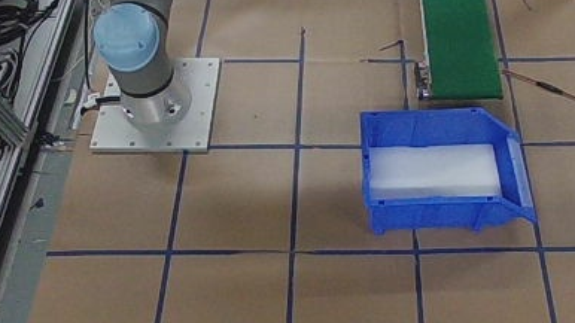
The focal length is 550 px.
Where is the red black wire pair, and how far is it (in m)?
(545, 87), 1.256 m
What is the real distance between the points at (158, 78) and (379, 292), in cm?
60.6
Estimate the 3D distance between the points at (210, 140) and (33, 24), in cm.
155.6
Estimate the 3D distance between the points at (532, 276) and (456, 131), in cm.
31.3
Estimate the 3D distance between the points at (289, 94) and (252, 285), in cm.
45.0
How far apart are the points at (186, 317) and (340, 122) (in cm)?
51.0
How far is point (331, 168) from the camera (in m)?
1.15
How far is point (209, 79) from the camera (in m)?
1.26
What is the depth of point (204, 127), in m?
1.19
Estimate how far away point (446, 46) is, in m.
1.23
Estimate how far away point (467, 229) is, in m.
1.08
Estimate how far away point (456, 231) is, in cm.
108.2
